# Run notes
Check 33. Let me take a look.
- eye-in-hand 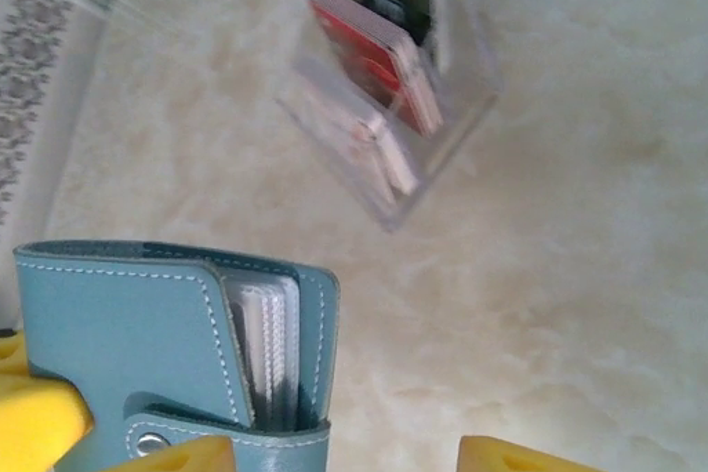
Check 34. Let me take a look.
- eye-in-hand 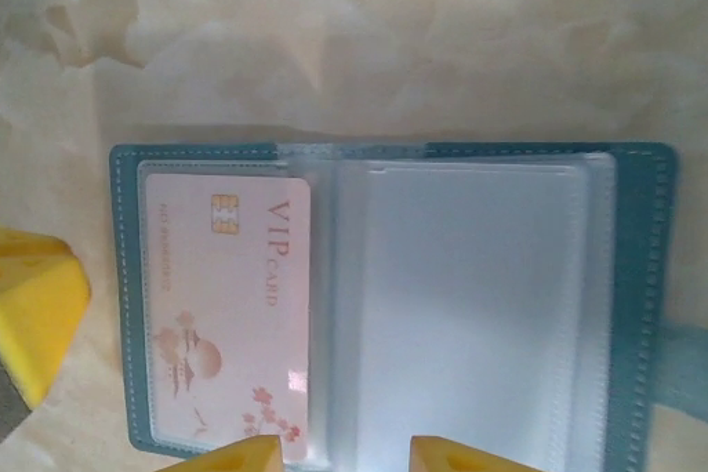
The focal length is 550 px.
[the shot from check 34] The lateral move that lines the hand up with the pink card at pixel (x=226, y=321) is 36 mm left.
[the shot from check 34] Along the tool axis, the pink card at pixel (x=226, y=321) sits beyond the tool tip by 72 mm.
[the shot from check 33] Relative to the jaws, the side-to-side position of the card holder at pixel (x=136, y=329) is 50 mm left.
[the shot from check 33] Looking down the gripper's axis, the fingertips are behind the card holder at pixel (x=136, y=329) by 42 mm.
